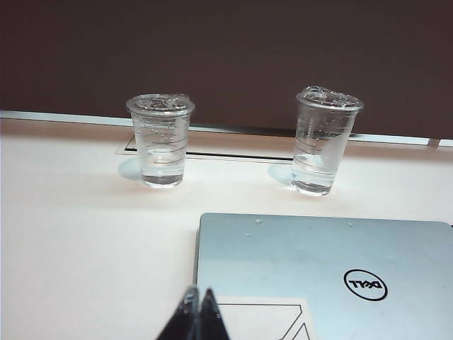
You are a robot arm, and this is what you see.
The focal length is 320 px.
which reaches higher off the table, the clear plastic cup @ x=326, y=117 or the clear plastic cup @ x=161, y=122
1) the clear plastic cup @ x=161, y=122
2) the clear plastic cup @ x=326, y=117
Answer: 2
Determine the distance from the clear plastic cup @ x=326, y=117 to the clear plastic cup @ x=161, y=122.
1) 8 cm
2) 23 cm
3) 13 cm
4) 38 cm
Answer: 2
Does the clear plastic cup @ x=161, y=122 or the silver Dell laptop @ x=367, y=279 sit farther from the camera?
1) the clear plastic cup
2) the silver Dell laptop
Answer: 1
